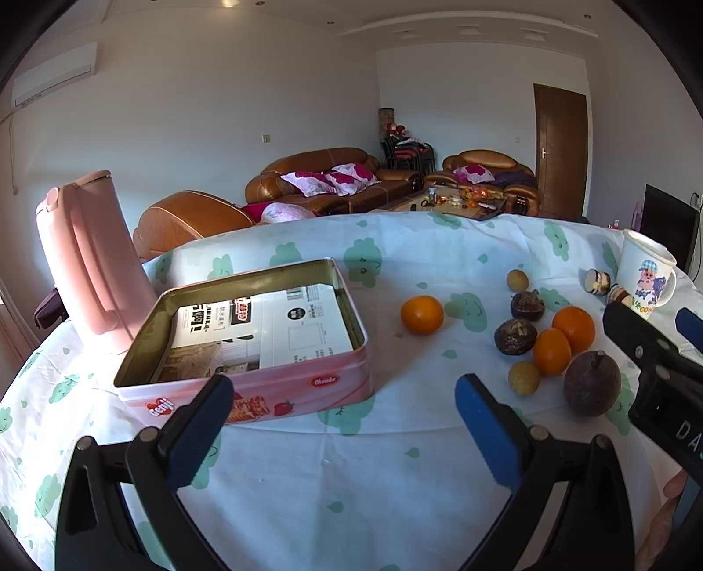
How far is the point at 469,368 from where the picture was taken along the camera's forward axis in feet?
0.635

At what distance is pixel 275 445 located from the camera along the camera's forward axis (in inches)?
6.14

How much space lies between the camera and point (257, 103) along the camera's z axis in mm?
2191

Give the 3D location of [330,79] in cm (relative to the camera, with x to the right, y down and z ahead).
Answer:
(-18.4, -306.3, 279.1)

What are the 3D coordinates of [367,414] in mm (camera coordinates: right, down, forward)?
(16, 79, 173)

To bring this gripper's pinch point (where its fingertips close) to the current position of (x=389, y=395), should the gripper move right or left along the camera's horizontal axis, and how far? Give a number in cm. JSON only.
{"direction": "right", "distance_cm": 3.4}

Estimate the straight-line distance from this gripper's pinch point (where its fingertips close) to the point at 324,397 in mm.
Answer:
52

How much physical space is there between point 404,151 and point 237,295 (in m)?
4.051

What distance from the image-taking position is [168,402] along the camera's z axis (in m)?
0.149

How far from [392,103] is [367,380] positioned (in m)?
4.952

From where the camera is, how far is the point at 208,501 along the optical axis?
0.379ft

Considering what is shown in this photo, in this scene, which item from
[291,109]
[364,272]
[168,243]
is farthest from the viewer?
[291,109]

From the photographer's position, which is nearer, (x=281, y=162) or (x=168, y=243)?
(x=168, y=243)

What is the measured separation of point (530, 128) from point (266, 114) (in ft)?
12.184

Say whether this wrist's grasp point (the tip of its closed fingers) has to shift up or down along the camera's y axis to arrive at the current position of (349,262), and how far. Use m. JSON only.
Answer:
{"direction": "up", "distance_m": 0.079}

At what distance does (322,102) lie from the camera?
2.837 m

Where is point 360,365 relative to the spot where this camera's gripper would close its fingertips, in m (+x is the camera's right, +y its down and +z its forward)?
(0.011, 0.006, 0.033)

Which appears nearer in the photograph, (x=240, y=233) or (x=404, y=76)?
(x=240, y=233)

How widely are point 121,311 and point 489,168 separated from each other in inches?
159.54

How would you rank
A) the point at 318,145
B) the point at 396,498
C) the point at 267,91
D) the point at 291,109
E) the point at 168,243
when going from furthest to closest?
1. the point at 318,145
2. the point at 291,109
3. the point at 267,91
4. the point at 168,243
5. the point at 396,498

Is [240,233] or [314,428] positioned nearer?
[314,428]

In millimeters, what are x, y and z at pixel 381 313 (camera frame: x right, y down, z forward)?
(39, 13, 270)

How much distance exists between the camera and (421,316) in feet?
0.737

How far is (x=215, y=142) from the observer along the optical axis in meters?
2.017

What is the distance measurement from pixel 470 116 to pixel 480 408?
4.607m

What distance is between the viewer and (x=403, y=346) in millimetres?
226

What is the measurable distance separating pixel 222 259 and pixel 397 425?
29.8 centimetres
